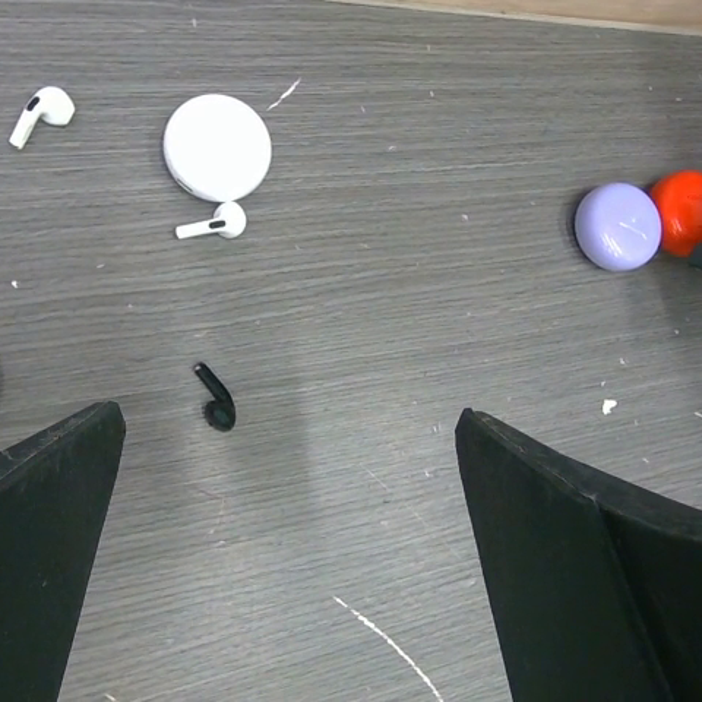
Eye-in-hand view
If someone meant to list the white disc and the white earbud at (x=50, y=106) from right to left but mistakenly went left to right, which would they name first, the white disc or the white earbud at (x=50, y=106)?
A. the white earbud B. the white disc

A

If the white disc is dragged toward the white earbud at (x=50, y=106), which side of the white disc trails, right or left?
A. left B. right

B

